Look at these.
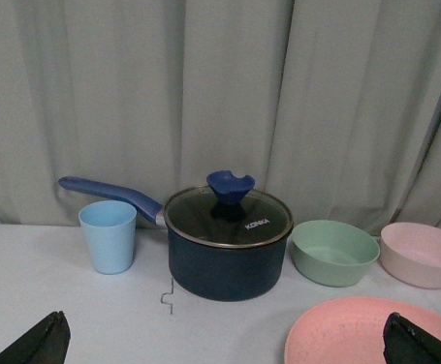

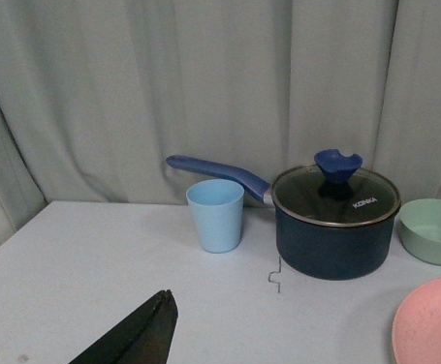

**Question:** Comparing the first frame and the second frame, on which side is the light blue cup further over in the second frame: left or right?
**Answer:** right

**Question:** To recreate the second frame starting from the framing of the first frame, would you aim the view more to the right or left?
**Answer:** left

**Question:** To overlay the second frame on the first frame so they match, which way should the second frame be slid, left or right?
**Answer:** left

